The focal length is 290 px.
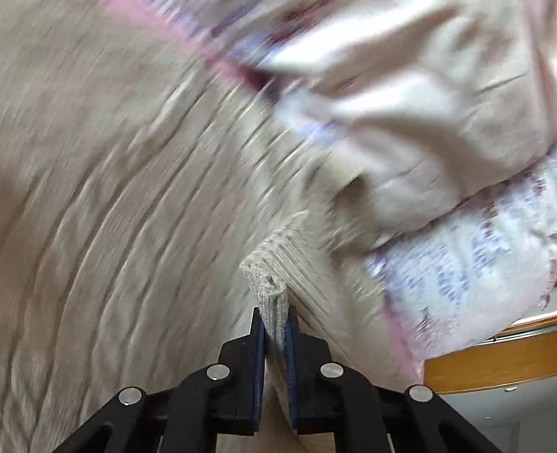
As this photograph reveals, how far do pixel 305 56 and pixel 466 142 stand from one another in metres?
0.13

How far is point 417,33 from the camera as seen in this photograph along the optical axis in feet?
0.41

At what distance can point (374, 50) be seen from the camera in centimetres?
14.3

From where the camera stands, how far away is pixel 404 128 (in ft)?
0.59

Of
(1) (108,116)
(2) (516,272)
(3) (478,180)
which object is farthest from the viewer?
(2) (516,272)

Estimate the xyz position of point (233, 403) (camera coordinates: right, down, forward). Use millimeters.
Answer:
(-12, 47, 65)

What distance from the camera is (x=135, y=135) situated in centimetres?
9.4

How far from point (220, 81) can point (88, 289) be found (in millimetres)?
129

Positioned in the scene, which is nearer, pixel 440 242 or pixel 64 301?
pixel 64 301

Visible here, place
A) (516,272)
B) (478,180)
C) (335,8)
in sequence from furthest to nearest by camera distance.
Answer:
(516,272)
(478,180)
(335,8)

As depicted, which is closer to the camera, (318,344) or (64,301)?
(64,301)

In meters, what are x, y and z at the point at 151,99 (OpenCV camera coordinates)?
(-0.053, -0.054, 0.102)

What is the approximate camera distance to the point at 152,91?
0.10 meters

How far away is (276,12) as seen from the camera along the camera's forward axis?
0.14 metres

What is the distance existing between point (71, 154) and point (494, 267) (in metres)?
0.42

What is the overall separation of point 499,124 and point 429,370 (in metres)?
1.76

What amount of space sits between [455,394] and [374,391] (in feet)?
6.01

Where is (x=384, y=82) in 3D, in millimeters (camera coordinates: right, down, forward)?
(69, -96, 160)

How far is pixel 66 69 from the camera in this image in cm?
7.3

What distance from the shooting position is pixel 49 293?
57mm

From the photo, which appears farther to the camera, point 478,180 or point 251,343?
point 478,180

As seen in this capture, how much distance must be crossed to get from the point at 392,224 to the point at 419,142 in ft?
0.28

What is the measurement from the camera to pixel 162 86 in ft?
0.36
